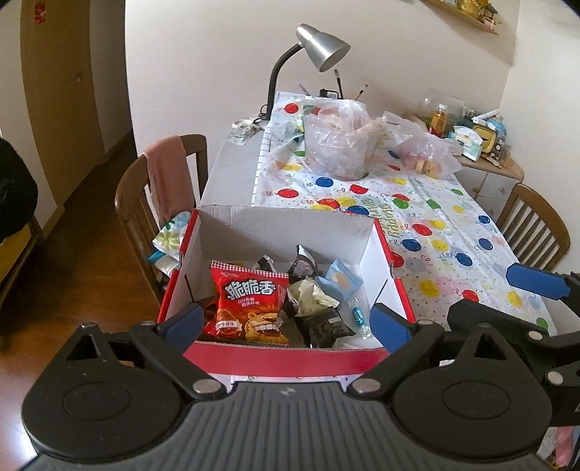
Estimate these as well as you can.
**How far is the surface at column 227, row 154 from where the picture was taken in inches? Round it.**
about 29 inches

**how far apart the surface at column 127, row 110 and the surface at column 144, row 151
Report lengths in inches. Round it.**
about 100 inches

**How far does the camera sit from the surface at column 129, row 182 in inches? Round it.**
about 23 inches

**please estimate depth for the surface at column 346, row 296
Report lengths in inches. Round it.**
about 16 inches

**Looking at this photo, would you say the surface at column 144, row 151 is nearer to the camera than the surface at column 127, row 110?**
yes

**Distance of the surface at column 253, row 291 from the lens in inches? Round it.**
about 12 inches

